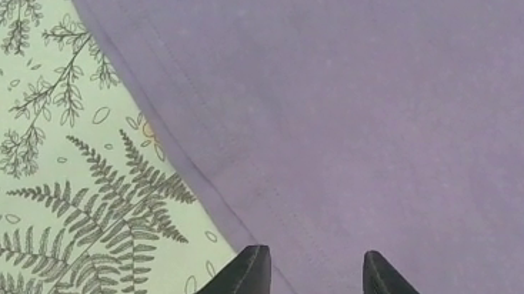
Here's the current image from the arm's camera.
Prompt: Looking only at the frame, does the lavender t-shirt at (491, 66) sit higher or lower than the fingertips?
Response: Higher.

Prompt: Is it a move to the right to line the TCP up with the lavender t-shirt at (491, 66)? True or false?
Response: True.

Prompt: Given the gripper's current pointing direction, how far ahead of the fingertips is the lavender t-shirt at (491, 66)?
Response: ~10.4 centimetres.

